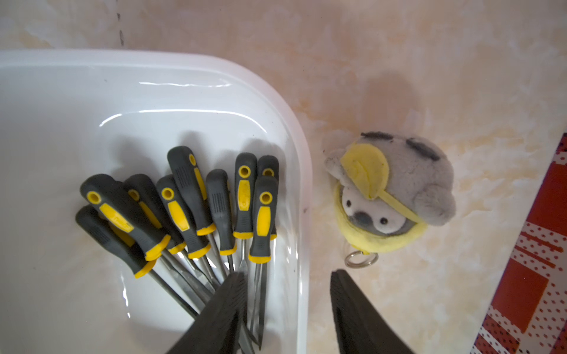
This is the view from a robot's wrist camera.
### What's the camera's distance to the spot at pixel (250, 168)? No need to be exact.
14 centimetres

### The spot at pixel (464, 235) closer than the spot at pixel (220, 229)?
no

### How far away from the viewer does the spot at pixel (224, 322) sit? No need to be exact.
8 centimetres

### The spot at pixel (218, 277) — depth? No need to be exact.
16 centimetres

### How far is the spot at pixel (442, 52) from me, looking through this camera? No need to be exact.
15 centimetres

